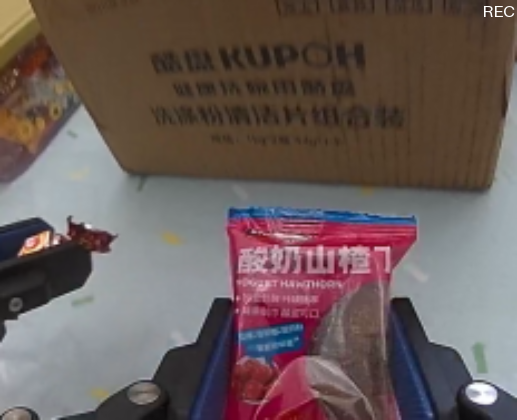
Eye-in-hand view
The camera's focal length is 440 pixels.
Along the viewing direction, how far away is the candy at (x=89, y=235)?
The depth is 15.9 centimeters.
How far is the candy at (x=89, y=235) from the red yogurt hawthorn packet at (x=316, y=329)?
I get 9.6 centimeters.
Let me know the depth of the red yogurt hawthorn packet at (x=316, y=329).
Looks like 10.7 centimeters.
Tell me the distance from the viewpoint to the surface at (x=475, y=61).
It's 15.2 centimeters away.
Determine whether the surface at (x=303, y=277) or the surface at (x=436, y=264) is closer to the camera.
The nearer one is the surface at (x=303, y=277).
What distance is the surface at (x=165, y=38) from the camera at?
18.9 centimeters.
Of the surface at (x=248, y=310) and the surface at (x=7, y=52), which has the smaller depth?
Should be the surface at (x=248, y=310).
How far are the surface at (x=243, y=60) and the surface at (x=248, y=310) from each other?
About 11.9 centimeters, straight-line.
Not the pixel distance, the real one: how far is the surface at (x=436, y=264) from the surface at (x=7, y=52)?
The distance is about 33.3 centimeters.
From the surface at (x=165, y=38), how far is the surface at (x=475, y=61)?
Around 13.5 centimeters, point to point.
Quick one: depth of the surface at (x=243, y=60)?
Looks like 18.8 centimeters.
